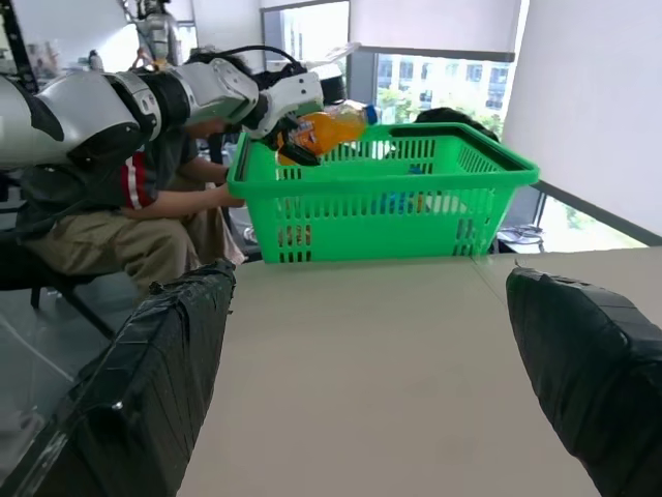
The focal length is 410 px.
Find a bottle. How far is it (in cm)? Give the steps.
Pixel: (321, 132)
Edge pixels: (328, 109), (339, 143)
Apparent span = sqrt((339 - 328)**2 + (143 - 109)**2) = 36 px
Actual span ~ 4.8 cm
Depth = focal length * actual span / apparent span = 410 * 4.8 / 36 = 54.7 cm
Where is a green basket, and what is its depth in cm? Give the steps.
Pixel: (421, 192)
Edge pixels: (243, 198), (517, 186)
Apparent span = sqrt((517 - 243)**2 + (198 - 186)**2) = 274 px
Actual span ~ 36.2 cm
Depth = focal length * actual span / apparent span = 410 * 36.2 / 274 = 54.2 cm
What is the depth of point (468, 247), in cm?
58.9
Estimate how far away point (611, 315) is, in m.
0.070
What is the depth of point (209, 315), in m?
0.085
